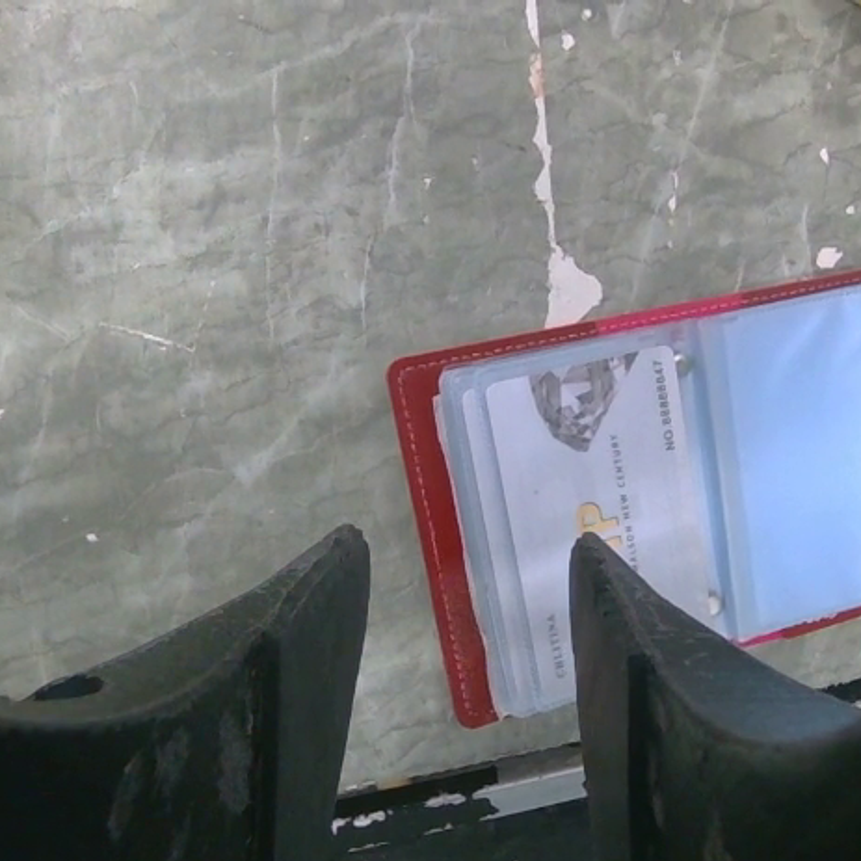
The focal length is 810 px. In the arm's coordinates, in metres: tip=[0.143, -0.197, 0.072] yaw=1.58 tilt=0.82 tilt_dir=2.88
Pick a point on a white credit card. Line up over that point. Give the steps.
White credit card: pixel (586, 419)
Spot straight below the gripper: (410, 493)
Error right in the picture ≈ 0.044 m
Error up in the picture ≈ 0.021 m
Picture right, in the arm's axes = (cos(yaw), sin(yaw)) = (cos(1.58), sin(1.58)) = (-0.009, 1.000)
Picture up, in the arm's axes = (-sin(yaw), cos(yaw)) = (-1.000, -0.009)
Move = error right × picture right + error up × picture up = 0.044 × (-0.009, 1.000) + 0.021 × (-1.000, -0.009) = (-0.021, 0.044) m
New position = tip + move = (0.143, -0.197) + (-0.021, 0.044) = (0.122, -0.153) m
Distance to move = √((-0.021)² + 0.044²) = 0.049 m
Lined up before the move (within 0.02 m)? 0.049 ≥ 0.02, so no
